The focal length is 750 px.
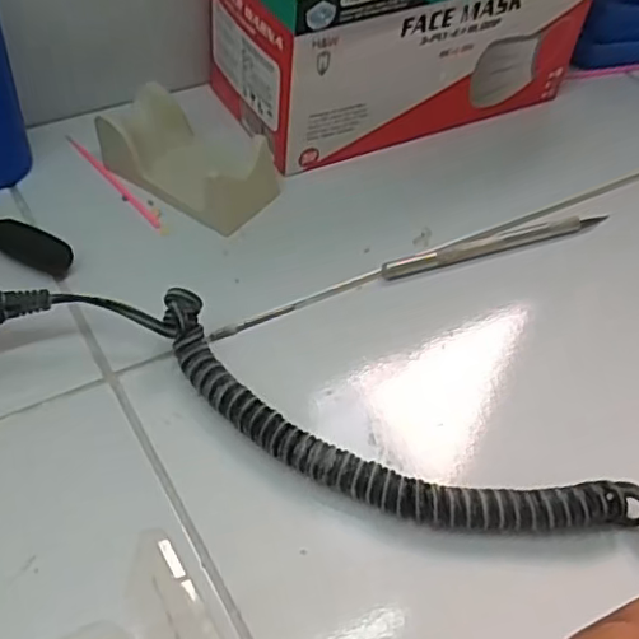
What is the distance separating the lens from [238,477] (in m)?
0.299

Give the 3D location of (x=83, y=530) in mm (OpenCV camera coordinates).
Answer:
(-90, 80, 280)

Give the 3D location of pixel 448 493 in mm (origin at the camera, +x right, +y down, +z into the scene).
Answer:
(49, 66, 286)

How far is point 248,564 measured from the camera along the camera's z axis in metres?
0.278

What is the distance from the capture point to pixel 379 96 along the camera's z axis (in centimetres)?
41.2

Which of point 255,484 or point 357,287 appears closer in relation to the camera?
point 255,484

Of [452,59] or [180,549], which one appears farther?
[452,59]

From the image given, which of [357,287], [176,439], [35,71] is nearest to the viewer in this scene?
[176,439]

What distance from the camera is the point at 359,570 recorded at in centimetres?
27.9

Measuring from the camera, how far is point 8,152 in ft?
1.305

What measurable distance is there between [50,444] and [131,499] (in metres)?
0.044

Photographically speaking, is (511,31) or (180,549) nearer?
(180,549)

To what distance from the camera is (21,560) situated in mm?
269

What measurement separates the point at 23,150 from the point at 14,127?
15mm

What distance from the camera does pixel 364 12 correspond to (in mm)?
365

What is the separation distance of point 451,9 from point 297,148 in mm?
104

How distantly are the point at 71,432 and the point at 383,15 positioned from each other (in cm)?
24.6

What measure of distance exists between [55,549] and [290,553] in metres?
0.088

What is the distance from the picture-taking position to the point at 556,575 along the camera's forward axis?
28.2 centimetres

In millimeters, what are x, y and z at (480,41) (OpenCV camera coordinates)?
(86, -149, 419)

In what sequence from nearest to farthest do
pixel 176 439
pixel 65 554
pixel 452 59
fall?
pixel 65 554 → pixel 176 439 → pixel 452 59

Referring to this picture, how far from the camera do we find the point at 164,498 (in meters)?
0.292

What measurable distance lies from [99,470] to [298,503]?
8.2 centimetres
